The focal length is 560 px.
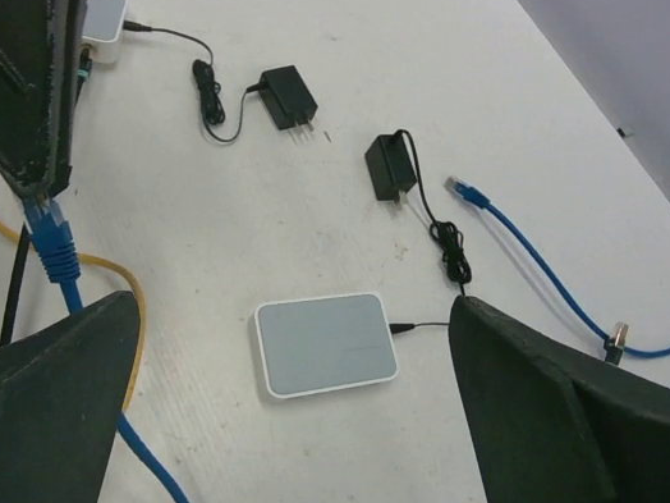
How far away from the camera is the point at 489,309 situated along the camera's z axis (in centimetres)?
12.9

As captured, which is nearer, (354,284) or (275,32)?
(354,284)

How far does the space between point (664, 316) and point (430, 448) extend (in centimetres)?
30.2

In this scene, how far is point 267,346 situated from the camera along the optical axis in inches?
15.45

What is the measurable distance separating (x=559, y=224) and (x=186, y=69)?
392 millimetres

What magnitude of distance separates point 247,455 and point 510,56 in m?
0.530

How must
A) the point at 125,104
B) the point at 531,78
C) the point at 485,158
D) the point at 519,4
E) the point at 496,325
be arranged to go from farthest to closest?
1. the point at 519,4
2. the point at 531,78
3. the point at 485,158
4. the point at 125,104
5. the point at 496,325

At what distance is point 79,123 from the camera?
1.419ft

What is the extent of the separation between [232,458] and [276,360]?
0.072 m

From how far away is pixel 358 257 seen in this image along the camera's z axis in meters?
0.472

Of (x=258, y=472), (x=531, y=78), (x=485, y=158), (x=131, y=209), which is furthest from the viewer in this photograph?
(x=531, y=78)

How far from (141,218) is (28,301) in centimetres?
9.9

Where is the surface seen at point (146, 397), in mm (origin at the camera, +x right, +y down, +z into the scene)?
(-128, 99, 371)

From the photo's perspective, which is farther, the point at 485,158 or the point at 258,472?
the point at 485,158

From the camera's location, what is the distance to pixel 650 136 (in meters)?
0.671

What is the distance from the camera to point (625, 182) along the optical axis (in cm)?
63.2

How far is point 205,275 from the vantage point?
1.375 feet

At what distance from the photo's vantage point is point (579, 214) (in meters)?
0.586

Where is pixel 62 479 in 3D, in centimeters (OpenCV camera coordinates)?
(-5.0, 4.2, 9.9)

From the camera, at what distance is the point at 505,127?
23.66 inches

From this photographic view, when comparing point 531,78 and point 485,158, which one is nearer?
point 485,158

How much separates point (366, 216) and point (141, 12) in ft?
0.926

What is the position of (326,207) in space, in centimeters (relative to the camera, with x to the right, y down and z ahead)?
(-0.8, -3.8, 48.2)
